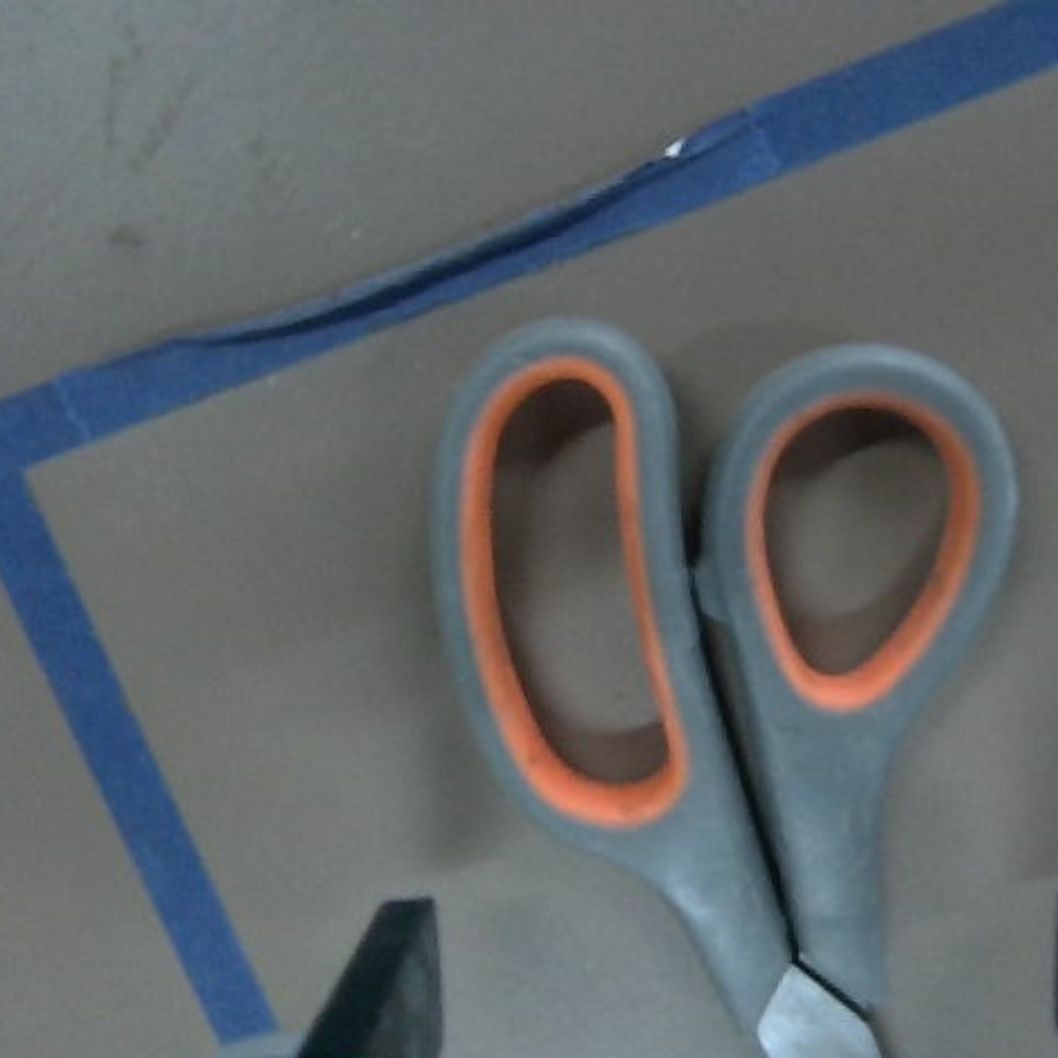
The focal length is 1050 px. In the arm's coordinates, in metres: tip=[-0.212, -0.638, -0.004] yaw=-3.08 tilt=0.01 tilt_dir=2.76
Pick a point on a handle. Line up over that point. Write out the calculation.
Handle: pixel (675, 824)
Going straight down, the gripper lands at: (741, 922)
Offset right in the picture ≈ -0.010 m
Offset up in the picture ≈ 0.021 m
Picture right, in the arm's axes = (cos(yaw), sin(yaw)) = (cos(-3.08), sin(-3.08)) = (-0.998, -0.062)
Picture up, in the arm's axes = (-sin(yaw), cos(yaw)) = (0.062, -0.998)
Move = offset right × picture right + offset up × picture up = -0.010 × (-0.998, -0.062) + 0.021 × (0.062, -0.998) = (0.011, -0.020) m
New position = tip + move = (-0.212, -0.638) + (0.011, -0.020) = (-0.201, -0.658) m
Distance to move = √(0.011² + (-0.020)²) = 0.023 m
Already lined up (within 0.02 m)? 0.023 ≥ 0.02, so no
